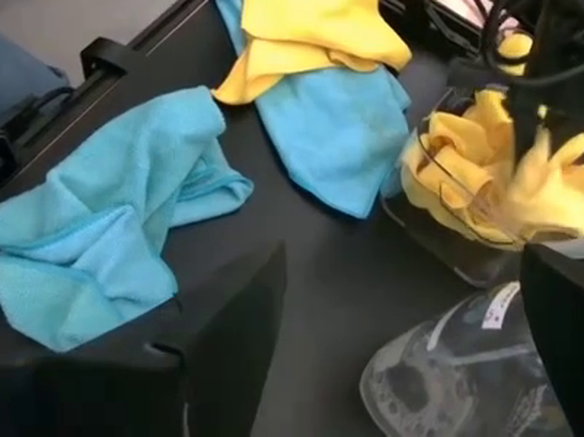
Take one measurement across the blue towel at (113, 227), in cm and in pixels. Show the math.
Actual size ~ 18.1 cm
Edge pixels: (1, 308), (220, 151)
Size in pixels = sqrt((220 - 1)**2 + (308 - 151)**2) = 269 px
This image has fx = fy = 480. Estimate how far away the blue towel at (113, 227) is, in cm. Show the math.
Depth = focal length * actual size / size in pixels = 480 * 18.1 / 269 = 32.3 cm
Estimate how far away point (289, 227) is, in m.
0.41
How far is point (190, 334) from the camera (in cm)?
6.3
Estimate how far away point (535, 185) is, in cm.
40.4
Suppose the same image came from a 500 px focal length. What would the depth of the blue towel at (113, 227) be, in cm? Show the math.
Depth = focal length * actual size / size in pixels = 500 * 18.1 / 269 = 33.6 cm
